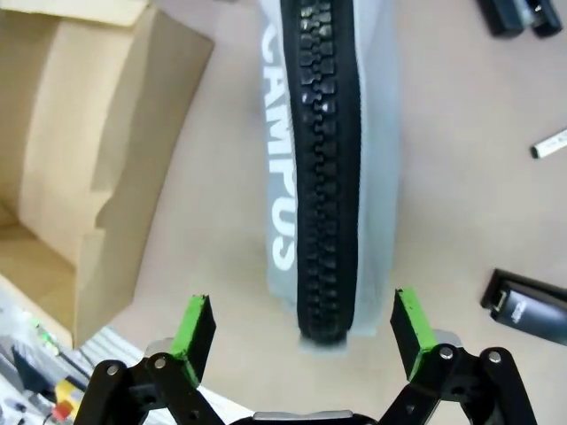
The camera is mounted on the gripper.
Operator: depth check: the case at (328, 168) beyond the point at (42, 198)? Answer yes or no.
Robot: no
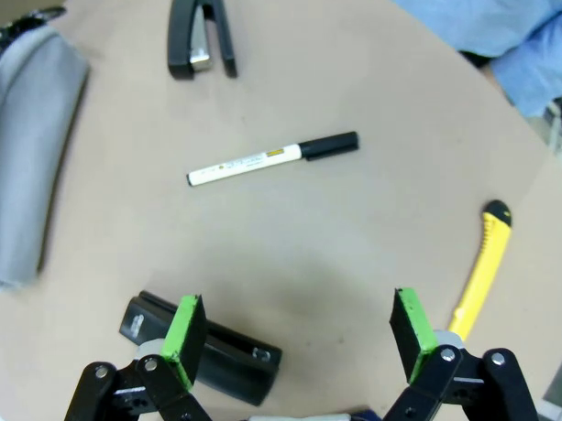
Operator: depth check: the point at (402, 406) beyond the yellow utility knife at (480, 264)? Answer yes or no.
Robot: no
